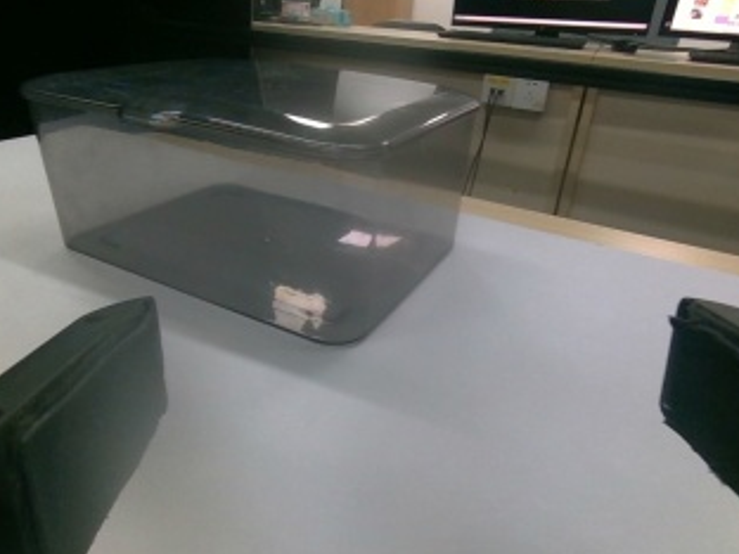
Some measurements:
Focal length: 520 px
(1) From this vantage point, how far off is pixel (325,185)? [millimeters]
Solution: 218 mm
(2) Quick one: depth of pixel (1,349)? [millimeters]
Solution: 241 mm
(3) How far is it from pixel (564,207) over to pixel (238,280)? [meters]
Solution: 1.380 m
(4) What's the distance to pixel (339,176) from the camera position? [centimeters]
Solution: 21.5 cm
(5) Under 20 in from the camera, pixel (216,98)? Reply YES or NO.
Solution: YES
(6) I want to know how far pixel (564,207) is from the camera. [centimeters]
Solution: 147.8 cm
